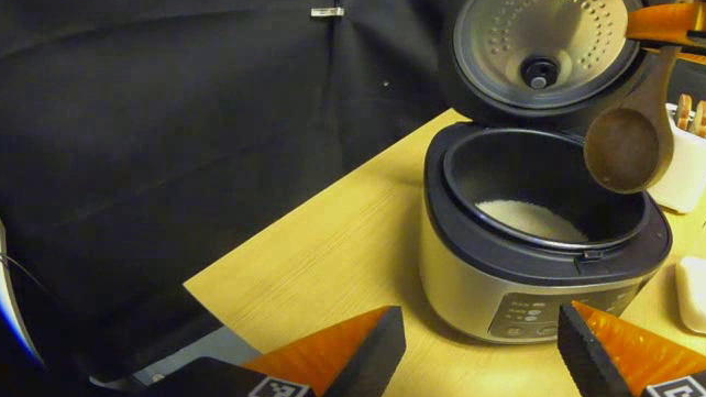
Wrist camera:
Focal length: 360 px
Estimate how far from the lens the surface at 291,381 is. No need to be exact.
10 cm
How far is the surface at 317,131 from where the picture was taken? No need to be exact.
101 cm
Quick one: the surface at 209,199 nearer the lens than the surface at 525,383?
no
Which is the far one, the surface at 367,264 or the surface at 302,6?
the surface at 302,6
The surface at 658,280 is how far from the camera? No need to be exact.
32 cm
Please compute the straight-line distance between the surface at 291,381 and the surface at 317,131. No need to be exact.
96 cm
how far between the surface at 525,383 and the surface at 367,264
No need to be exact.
22 cm
